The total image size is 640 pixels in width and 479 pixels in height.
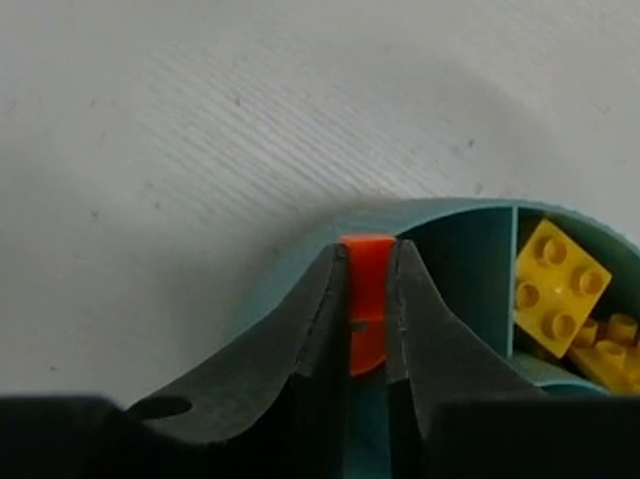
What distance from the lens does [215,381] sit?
0.086 meters

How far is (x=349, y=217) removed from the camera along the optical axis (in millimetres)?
268

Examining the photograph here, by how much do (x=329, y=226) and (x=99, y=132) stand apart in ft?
0.282

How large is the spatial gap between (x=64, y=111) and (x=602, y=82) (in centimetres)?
21.8

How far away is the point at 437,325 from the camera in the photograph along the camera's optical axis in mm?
100

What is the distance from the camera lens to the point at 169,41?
0.274 meters

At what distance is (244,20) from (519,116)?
0.119m

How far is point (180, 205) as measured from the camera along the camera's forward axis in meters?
0.279

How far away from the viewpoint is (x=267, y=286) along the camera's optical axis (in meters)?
0.272

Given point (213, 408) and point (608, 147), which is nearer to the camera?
point (213, 408)

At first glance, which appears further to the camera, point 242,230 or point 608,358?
point 242,230

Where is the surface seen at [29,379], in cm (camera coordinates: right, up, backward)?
(-9.6, -4.6, -27.1)

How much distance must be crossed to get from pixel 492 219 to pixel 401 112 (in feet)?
0.311

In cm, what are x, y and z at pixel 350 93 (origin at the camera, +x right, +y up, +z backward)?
(1.2, 5.6, -29.2)

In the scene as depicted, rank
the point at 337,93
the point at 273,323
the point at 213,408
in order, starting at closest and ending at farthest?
the point at 213,408 → the point at 273,323 → the point at 337,93

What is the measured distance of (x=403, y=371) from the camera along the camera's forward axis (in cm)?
8.6

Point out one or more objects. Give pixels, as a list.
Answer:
- held red-orange brick (370,329)
- teal tub (457,211)

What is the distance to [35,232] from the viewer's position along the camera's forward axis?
268 mm
